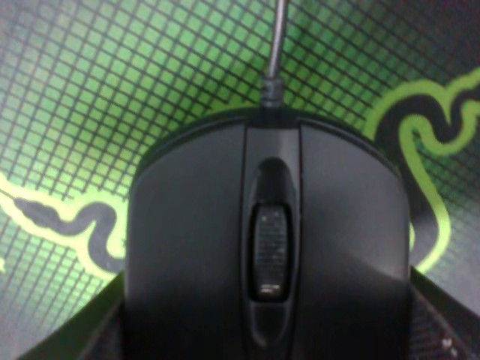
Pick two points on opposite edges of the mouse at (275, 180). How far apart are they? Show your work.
Physical span ≈ 5.3 cm
Endpoints: (133, 180), (401, 180)
Apparent span = 401 − 133 = 268 px
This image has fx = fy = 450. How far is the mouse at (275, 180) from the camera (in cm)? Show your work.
Depth = focal length × physical span ÷ apparent span = 450 × 5.3 ÷ 268 = 8.9 cm
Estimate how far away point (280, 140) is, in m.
0.085
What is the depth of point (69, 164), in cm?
12.4
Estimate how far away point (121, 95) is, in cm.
11.5
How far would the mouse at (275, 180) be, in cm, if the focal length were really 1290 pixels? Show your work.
Depth = focal length × physical span ÷ apparent span = 1290 × 5.3 ÷ 268 = 25.5 cm
